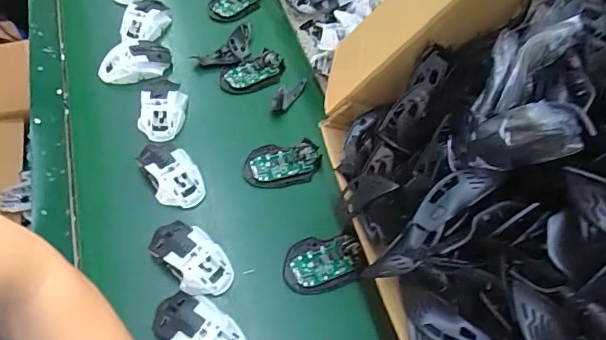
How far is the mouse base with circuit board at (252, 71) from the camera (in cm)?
77.2
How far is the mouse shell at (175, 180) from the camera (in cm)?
64.9
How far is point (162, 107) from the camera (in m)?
0.691
